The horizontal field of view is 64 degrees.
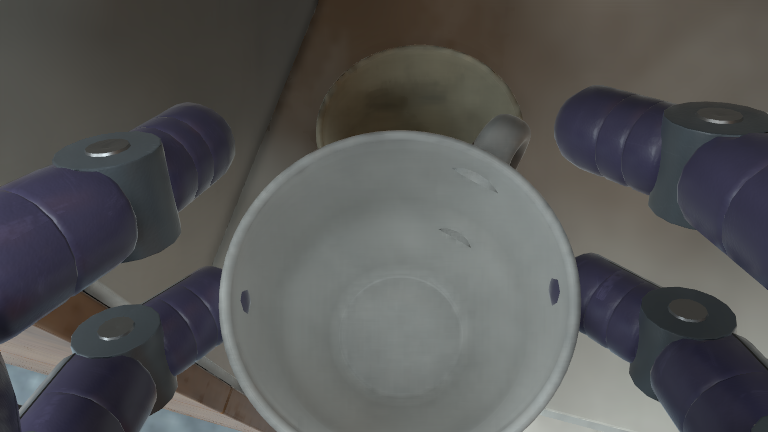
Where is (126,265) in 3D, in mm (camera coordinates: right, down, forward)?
(-96, 18, 231)

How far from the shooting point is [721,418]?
112mm

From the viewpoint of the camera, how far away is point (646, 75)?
34.3 centimetres

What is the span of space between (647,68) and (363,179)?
0.766 feet

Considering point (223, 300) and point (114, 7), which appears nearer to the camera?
point (223, 300)

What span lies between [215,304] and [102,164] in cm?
5.4

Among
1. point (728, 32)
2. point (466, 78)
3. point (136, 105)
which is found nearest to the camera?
point (136, 105)

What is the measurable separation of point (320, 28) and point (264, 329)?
9.48 inches

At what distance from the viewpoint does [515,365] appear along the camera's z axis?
177 millimetres

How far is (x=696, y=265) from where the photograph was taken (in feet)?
0.97

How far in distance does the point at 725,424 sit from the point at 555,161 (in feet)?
0.73

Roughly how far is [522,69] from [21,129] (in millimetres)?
259

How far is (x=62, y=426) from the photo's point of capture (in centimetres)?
11.4

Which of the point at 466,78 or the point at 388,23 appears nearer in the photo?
the point at 466,78

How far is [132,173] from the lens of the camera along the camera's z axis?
110mm

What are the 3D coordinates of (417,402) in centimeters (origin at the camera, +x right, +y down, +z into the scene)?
(1.0, 5.7, 19.1)

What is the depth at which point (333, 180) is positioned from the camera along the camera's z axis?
17.7cm

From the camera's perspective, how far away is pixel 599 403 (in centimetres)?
27.1

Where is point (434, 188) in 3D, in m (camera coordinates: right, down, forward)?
(0.015, -0.008, 0.186)

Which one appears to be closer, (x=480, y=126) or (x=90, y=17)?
(x=90, y=17)

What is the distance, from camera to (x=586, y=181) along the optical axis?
0.32 m

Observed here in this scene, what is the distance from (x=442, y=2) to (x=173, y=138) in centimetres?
28.1

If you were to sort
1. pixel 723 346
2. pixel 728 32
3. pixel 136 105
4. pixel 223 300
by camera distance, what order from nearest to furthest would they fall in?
1. pixel 723 346
2. pixel 223 300
3. pixel 136 105
4. pixel 728 32
